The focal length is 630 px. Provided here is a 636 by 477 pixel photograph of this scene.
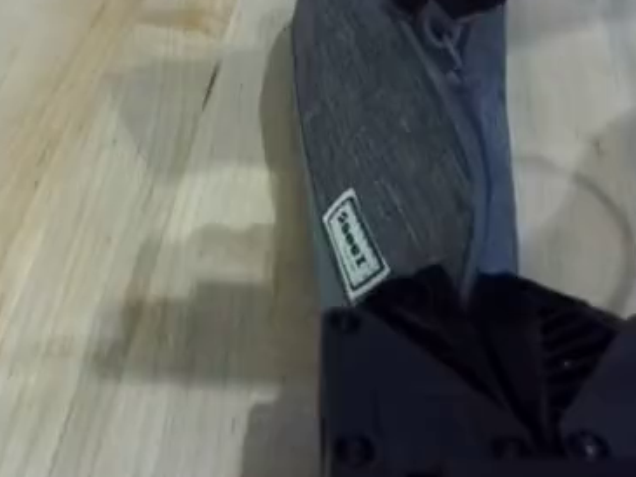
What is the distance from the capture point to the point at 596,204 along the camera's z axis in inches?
12.94

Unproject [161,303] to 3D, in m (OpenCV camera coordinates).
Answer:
(-0.063, 0.026, 0.252)

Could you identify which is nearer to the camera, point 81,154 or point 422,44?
point 422,44

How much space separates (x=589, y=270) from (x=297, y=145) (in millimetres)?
153

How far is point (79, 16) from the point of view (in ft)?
1.06

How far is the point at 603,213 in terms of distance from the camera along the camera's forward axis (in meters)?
0.33

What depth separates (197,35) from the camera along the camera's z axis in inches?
13.08

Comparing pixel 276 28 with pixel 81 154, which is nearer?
pixel 81 154

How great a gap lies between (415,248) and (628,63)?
10.23 inches

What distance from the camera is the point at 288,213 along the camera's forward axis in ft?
0.94

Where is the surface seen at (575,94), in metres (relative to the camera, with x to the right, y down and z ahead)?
(0.150, -0.083, 0.371)

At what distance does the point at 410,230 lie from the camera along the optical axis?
0.22m

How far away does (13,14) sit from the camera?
0.31 meters

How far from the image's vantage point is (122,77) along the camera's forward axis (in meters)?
0.31

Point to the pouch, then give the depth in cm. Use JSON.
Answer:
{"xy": [392, 194], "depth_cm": 22.9}

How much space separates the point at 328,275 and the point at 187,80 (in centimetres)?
13.2

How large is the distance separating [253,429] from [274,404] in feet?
0.04

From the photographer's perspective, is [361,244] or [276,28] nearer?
[361,244]
